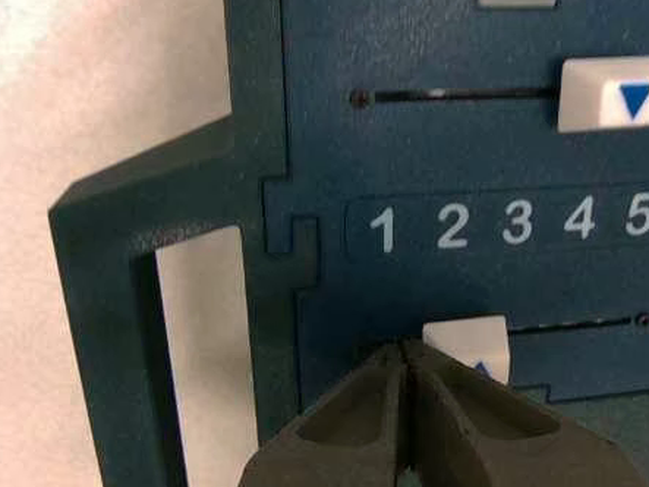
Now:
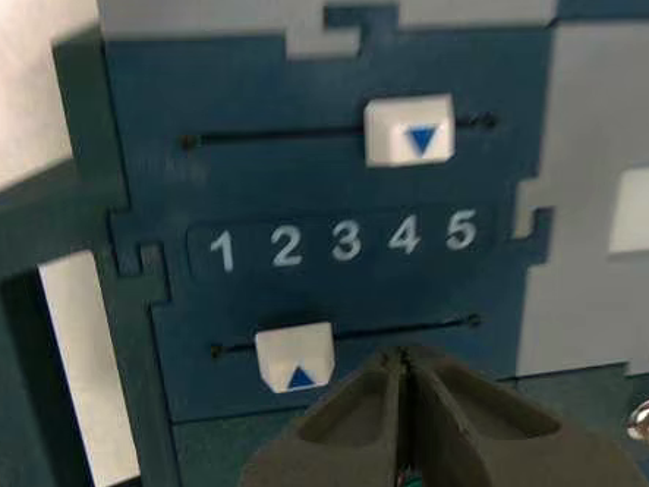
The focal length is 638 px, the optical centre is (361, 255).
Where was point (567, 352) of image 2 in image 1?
out of view
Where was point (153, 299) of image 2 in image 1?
[300, 283]
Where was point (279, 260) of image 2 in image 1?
[443, 242]
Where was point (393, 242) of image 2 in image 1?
[568, 226]
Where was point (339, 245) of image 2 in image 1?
[509, 227]
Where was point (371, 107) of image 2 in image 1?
[569, 65]
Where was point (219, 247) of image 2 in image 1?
[380, 224]
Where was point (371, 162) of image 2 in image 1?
[564, 127]
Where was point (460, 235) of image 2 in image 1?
[639, 220]
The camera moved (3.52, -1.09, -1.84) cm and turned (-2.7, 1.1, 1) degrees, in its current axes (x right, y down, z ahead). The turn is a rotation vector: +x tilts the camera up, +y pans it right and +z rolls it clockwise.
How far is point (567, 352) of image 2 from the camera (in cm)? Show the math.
Same point in image 1: out of view, so can't triangulate
Depth by eye ≈ 18.9 cm
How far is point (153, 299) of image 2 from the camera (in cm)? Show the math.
Same point in image 1: (300, 283)
Lens distortion: small
With the camera's turn undone = (300, 283) rotated by (2.7, -1.1, -1) degrees = (288, 254)
Shift in x = 288 - 153 = 135 px
Pixels from centre = 288 - 361 = -73 px
Depth = (focal length × move right - pixels from centre × move ahead) / shift = (638 × 3.52 - (-73) × (-1.84)) / 135 = (2245.76 - 134.32) / 135 = 2111.44 / 135 = 15.6 cm
